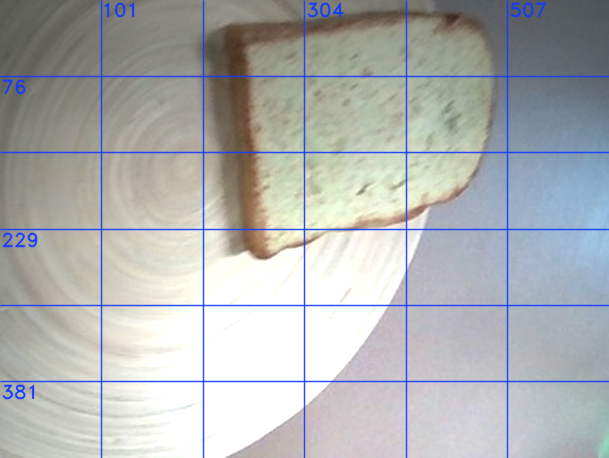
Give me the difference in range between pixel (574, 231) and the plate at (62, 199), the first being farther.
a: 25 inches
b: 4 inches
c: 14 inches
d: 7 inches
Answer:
c
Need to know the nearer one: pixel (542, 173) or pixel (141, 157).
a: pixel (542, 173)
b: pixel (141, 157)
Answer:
b
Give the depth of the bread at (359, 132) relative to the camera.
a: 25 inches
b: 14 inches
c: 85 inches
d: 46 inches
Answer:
b
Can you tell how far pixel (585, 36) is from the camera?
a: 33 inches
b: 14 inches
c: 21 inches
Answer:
c
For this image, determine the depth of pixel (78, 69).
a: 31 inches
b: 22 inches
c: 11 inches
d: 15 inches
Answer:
c
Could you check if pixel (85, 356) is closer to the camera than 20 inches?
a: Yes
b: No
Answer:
a
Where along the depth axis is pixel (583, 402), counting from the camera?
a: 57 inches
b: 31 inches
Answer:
b
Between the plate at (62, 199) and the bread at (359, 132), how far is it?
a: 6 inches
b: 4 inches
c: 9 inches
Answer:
a
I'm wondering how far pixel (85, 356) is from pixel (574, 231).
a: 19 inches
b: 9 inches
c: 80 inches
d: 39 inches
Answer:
a
